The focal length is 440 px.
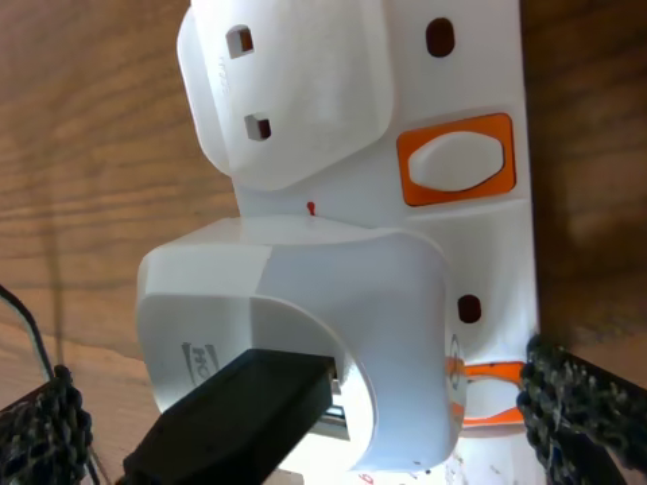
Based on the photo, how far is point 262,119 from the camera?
0.099m

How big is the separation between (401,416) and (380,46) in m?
0.065

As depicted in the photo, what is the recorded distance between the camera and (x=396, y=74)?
3.28 inches

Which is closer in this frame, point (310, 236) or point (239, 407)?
point (239, 407)

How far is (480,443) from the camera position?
0.358 feet

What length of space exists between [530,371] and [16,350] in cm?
26.2

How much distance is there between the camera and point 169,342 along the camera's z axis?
87 millimetres

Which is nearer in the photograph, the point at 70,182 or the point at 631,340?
the point at 631,340

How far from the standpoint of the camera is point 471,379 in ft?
0.334

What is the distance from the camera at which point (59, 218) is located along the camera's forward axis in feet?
0.591

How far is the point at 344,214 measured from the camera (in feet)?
0.319

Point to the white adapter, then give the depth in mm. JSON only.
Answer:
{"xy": [291, 336], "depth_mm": 72}

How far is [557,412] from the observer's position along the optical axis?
0.264 feet

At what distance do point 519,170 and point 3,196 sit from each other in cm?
21.4

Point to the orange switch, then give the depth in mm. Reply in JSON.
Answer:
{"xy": [491, 391], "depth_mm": 103}

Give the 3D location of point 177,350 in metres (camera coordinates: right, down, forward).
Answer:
(-0.030, 0.022, 0.087)

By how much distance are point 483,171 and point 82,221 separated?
6.21 inches

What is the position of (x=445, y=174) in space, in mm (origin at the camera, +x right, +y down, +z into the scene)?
(24, -13, 88)
